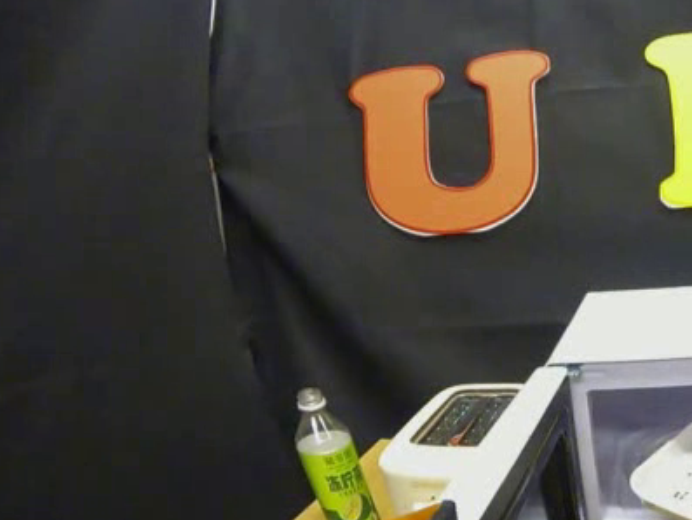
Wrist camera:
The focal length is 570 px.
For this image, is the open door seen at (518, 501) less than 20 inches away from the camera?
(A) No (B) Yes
B
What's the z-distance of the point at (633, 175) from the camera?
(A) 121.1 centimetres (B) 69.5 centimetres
B
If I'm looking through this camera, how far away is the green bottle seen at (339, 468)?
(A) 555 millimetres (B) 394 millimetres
A
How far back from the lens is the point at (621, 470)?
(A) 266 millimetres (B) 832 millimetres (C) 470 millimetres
C
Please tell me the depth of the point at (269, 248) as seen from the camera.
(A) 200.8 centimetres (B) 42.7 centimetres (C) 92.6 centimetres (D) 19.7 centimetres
C
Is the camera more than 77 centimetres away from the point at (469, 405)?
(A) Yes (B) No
B
